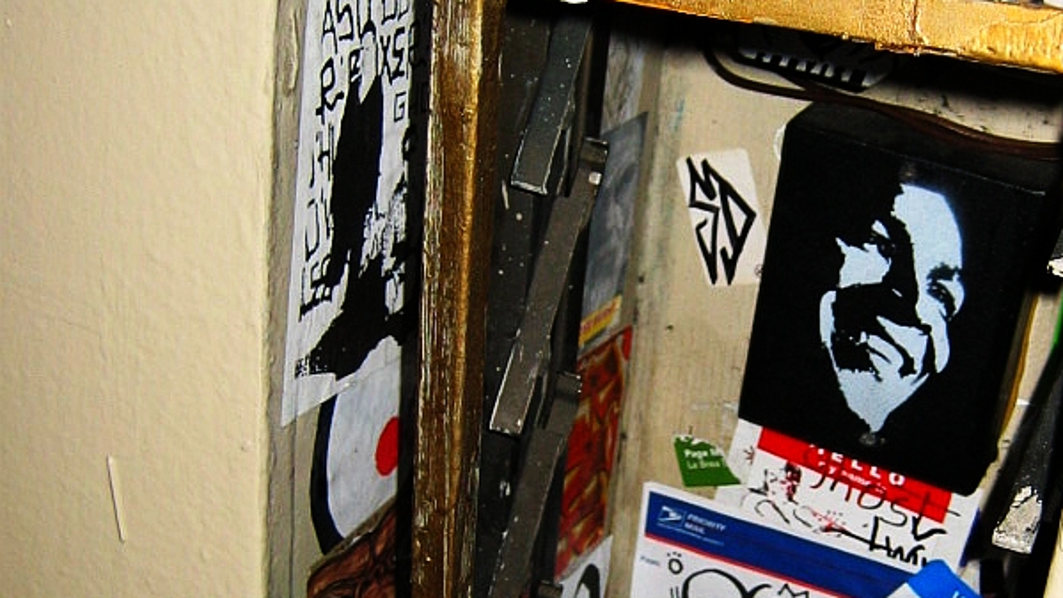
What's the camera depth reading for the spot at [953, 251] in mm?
884 millimeters.
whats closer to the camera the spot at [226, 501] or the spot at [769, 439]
The spot at [226, 501].
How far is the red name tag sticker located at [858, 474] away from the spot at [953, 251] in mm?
127 millimeters.
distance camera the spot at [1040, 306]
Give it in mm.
899 millimeters.
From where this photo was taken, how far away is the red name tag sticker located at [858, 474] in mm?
962 millimeters.
